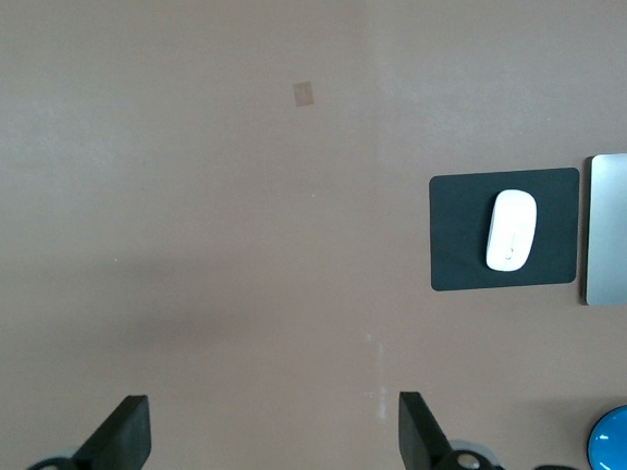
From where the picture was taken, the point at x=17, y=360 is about 24 in away.
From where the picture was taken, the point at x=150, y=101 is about 22 in away.
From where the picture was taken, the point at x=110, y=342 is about 24 in away.
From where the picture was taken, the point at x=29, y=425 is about 24 in away.
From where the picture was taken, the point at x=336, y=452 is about 25 in away.
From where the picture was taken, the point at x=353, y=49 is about 22 in away.
